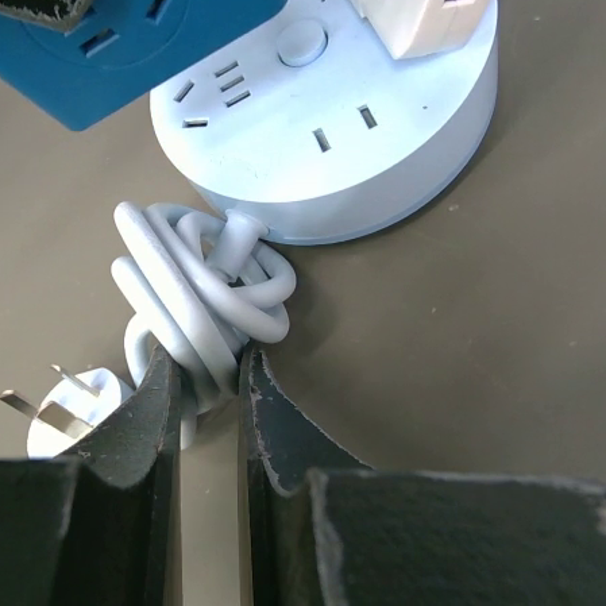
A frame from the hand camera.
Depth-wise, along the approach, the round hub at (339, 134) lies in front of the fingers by 0.036 m.
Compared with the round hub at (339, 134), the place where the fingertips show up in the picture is lower.
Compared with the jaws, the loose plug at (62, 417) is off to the left.
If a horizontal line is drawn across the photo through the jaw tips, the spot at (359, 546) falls below it.
